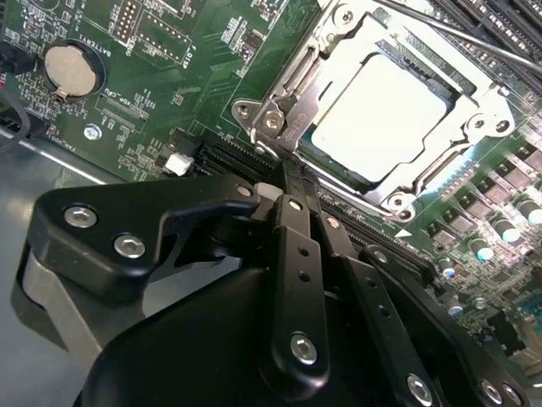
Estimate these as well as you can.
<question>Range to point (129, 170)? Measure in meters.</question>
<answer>Roughly 0.164 meters</answer>
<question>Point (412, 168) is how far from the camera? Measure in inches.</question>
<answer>Roughly 5.9 inches</answer>
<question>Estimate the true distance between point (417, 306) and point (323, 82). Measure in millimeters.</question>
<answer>Roughly 85 millimeters</answer>
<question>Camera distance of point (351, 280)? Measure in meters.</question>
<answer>Roughly 0.092 meters</answer>
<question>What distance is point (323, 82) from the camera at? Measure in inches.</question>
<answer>Roughly 5.1 inches</answer>
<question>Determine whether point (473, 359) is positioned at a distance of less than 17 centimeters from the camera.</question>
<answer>Yes</answer>
